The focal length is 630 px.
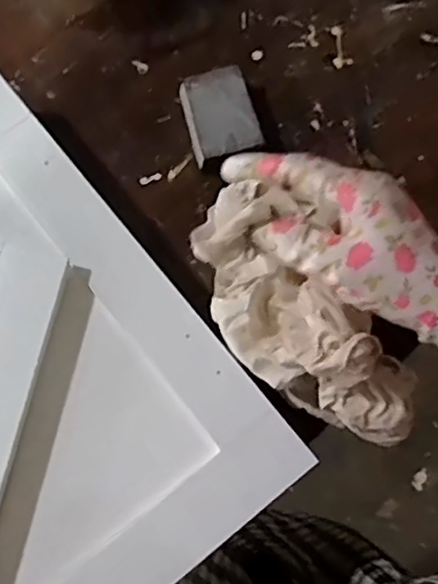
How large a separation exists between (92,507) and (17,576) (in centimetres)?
6.2

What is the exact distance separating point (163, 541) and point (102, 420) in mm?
87

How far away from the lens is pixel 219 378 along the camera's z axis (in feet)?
1.366

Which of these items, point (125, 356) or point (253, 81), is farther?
point (253, 81)

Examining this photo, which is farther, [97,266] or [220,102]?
[220,102]

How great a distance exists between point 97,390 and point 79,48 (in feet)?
0.917

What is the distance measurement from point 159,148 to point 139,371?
0.609 feet

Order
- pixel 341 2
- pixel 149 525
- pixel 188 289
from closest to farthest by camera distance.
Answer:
pixel 149 525 < pixel 188 289 < pixel 341 2

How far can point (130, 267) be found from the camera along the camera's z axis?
0.424m

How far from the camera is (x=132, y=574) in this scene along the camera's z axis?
38.7 centimetres

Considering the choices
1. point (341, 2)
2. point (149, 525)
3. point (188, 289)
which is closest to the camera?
point (149, 525)

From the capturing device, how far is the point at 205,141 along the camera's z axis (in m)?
0.480

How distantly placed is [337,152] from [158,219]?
15.0 cm

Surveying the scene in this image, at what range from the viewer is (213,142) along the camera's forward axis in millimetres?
480

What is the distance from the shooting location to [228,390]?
1.363 ft

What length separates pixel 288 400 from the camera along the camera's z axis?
0.453 metres

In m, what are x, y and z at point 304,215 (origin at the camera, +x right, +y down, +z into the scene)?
(0.045, -0.042, 0.366)

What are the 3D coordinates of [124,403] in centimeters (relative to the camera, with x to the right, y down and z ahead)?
(-6.4, 7.5, 41.0)

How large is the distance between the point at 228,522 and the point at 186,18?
15.38 inches

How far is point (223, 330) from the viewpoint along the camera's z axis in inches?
16.54

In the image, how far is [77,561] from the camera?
383 mm

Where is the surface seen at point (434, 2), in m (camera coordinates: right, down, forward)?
(0.170, -0.233, 0.559)
